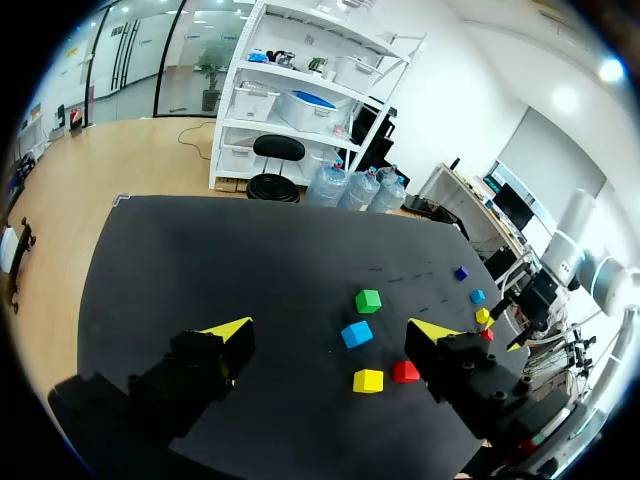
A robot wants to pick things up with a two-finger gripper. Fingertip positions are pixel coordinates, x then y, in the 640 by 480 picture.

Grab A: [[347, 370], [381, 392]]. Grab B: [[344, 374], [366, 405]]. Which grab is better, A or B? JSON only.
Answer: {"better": "A", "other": "slips"}

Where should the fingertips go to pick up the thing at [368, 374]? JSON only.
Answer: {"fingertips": [[349, 365], [378, 399]]}

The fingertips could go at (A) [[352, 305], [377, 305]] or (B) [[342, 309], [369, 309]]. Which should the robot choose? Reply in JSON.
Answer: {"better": "A", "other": "finger_hits_object"}

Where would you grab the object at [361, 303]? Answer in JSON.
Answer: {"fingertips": [[363, 287], [380, 320]]}

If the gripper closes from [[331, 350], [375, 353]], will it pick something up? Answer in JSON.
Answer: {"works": false, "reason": "slips"}

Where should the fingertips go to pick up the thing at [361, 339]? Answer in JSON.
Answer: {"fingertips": [[330, 339], [374, 333]]}

